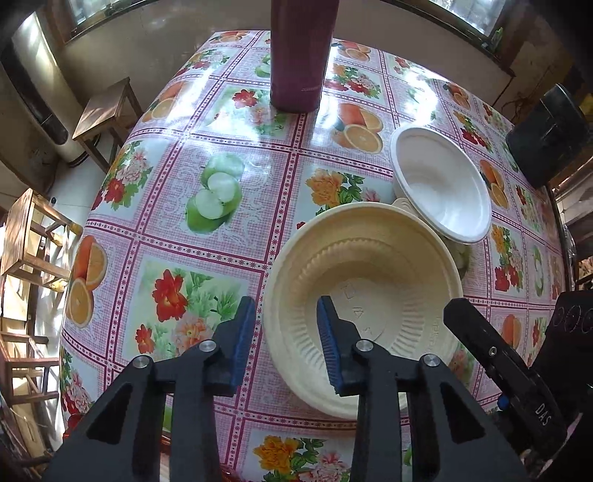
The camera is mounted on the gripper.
Of the spot at (268, 366) and the spot at (303, 119), the lower depth value goes to the spot at (268, 366).
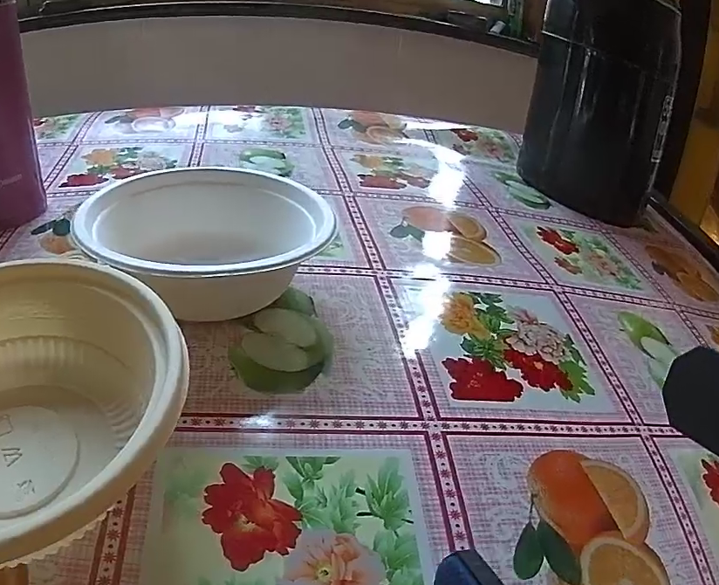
Of the spot at (376, 244) and the spot at (265, 79), the lower depth value goes to the spot at (376, 244).
